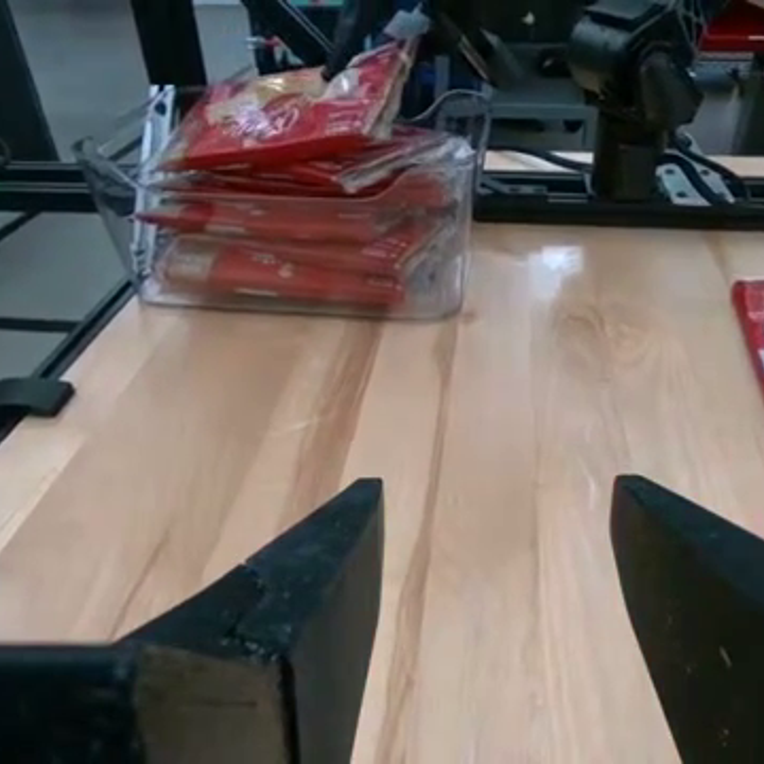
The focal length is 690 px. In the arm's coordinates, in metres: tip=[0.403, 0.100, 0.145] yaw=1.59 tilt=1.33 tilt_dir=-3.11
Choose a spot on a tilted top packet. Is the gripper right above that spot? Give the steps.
Tilted top packet: at (287, 107)
Spot straight below the gripper: below the picture
Error right in the picture: about -0.104 m
Error up in the picture: about 0.381 m
Picture right, in the arm's axes = (cos(yaw), sin(yaw)) = (cos(1.59), sin(1.59)) = (-0.019, 1.000)
Picture up, in the arm's axes = (-sin(yaw), cos(yaw)) = (-1.000, -0.019)
Move = error right * picture right + error up * picture up = -0.104 * (-0.019, 1.000) + 0.381 * (-1.000, -0.019) = (-0.379, -0.111) m
New position = tip + move = (0.403, 0.100) + (-0.379, -0.111) = (0.024, -0.011) m
Length of the move = sqrt((-0.379)^2 + (-0.111)^2) = 0.395 m
Lined up (within 0.02 m)? 0.395 >= 0.02, so no
